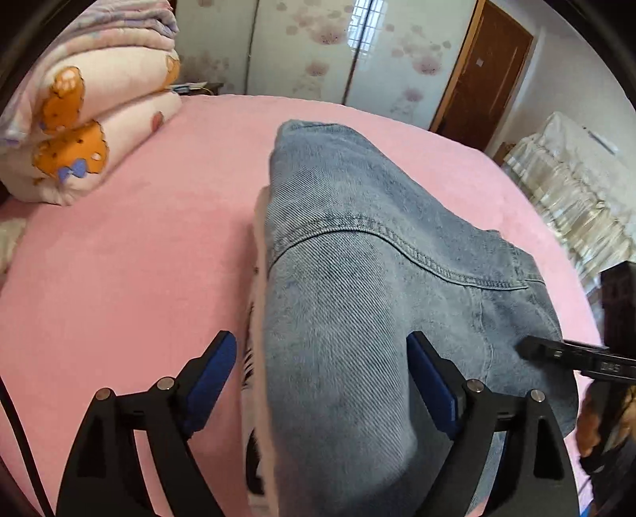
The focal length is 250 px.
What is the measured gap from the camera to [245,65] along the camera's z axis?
3.821 feet

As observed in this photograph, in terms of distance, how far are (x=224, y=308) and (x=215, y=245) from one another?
0.09m

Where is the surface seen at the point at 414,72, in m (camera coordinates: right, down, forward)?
(0.656, -1.320, 1.135)

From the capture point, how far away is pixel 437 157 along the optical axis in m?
0.76

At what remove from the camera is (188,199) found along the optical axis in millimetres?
338

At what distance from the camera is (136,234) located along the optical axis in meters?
0.28

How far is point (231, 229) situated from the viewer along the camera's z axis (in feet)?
1.06

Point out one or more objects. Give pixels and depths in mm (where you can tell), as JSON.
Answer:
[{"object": "brown wooden door", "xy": [489, 75]}, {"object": "wide bed", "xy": [119, 258], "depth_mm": 247}, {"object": "wardrobe", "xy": [302, 47]}, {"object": "light cloth cover", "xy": [572, 187]}]

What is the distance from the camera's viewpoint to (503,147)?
6.103 feet

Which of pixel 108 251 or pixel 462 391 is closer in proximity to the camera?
pixel 462 391

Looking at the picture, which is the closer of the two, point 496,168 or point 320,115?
point 320,115

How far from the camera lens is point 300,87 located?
4.318 ft

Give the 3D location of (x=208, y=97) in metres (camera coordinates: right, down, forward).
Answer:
(-0.397, -0.635, 0.670)

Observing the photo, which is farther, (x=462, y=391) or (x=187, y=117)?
(x=187, y=117)

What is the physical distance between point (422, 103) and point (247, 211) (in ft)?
5.53

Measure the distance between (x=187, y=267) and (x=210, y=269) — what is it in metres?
0.03

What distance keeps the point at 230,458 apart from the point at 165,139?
0.62 meters

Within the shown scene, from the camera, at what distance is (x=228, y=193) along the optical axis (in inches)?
14.46
